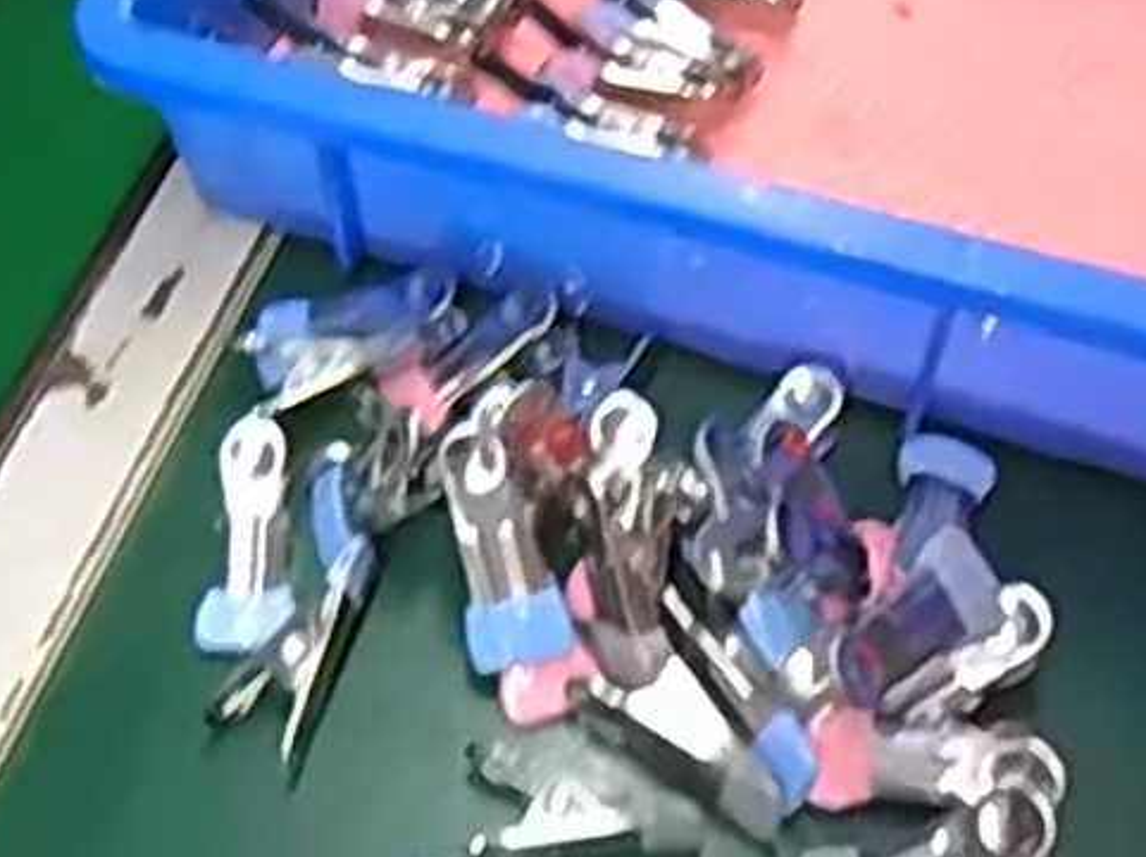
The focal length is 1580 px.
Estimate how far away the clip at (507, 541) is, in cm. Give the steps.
Opposite edges: (460, 425), (527, 667)
Physical span: about 5.6 cm
Span in pixels = sqrt((527 - 460)^2 + (667 - 425)^2) = 251 px
Depth = focal length * physical span / span in pixels = 1580 * 5.6 / 251 = 35.3 cm
